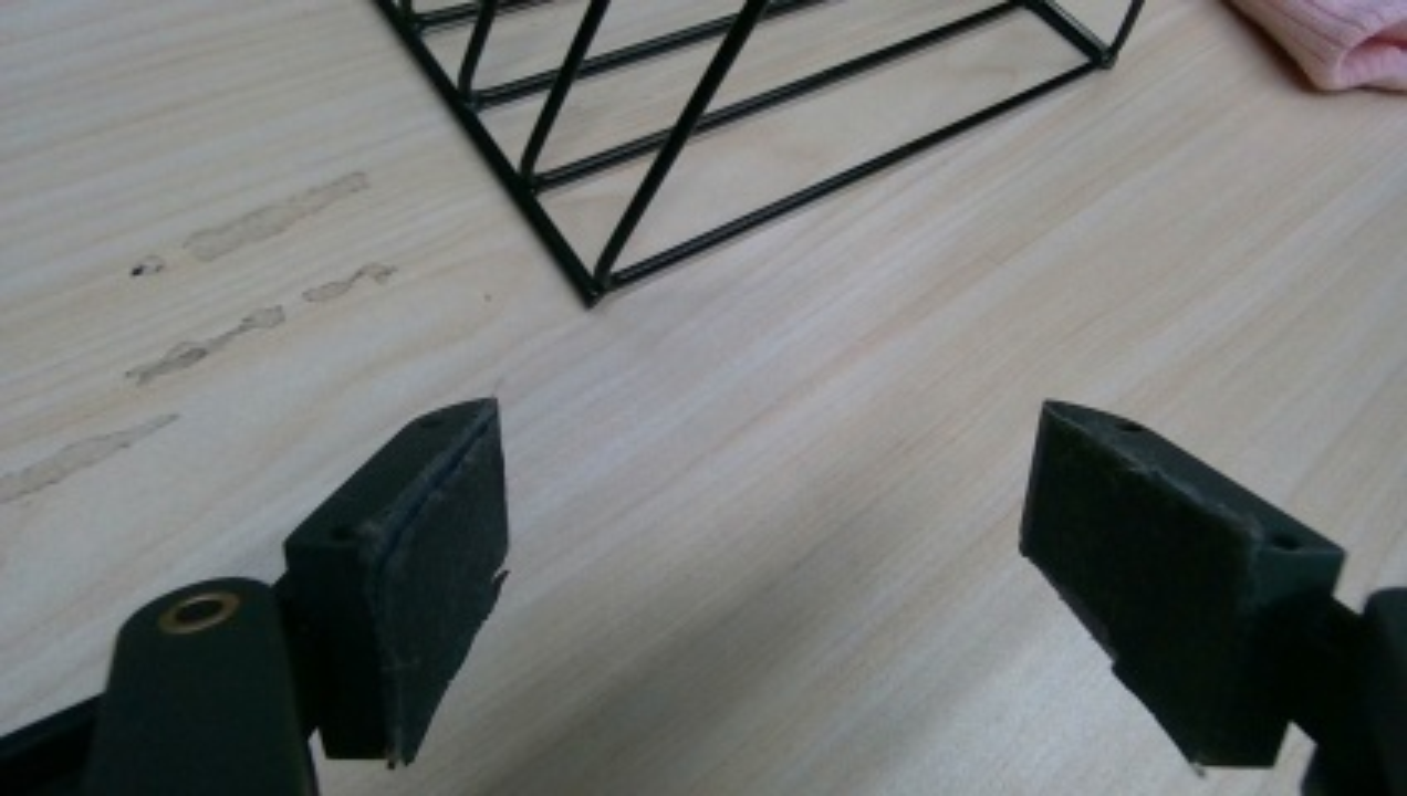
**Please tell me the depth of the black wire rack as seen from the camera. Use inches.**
~7.5 inches

